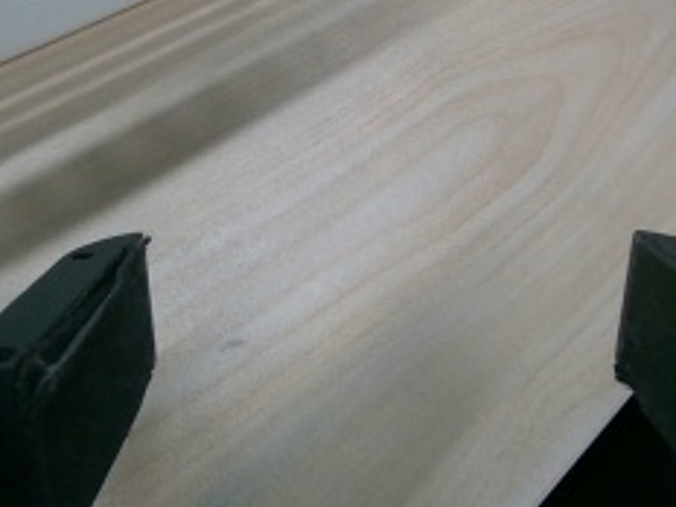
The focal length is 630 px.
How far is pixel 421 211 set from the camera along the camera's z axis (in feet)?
0.46

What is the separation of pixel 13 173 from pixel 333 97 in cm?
7.1

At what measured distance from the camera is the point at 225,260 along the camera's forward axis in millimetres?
127

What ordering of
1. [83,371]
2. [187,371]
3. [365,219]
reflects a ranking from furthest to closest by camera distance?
[365,219] → [187,371] → [83,371]

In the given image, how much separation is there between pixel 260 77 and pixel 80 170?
4.6 centimetres

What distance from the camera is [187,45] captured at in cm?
14.8

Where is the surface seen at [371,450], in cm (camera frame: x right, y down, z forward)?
(0.6, 3.5, 11.6)

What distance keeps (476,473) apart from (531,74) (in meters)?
0.10

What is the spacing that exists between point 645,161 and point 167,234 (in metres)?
0.12

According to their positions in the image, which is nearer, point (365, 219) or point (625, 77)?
point (365, 219)

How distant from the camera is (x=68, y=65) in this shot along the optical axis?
5.47 inches

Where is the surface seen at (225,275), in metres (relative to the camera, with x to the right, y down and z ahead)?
(-0.022, 0.004, 0.125)

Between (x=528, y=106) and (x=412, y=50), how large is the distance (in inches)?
1.30

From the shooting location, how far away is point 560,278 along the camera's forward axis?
0.14m

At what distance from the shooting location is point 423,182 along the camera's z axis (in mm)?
144

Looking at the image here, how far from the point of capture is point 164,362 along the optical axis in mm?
116

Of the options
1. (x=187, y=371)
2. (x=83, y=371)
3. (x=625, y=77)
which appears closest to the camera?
(x=83, y=371)

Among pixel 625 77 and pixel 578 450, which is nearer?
pixel 578 450

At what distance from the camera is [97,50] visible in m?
0.14

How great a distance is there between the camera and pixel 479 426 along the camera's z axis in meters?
0.12

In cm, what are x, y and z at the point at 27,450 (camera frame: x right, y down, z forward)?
(-3.0, 1.9, 6.2)

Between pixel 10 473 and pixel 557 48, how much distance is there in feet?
0.53

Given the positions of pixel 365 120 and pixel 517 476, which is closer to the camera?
pixel 517 476
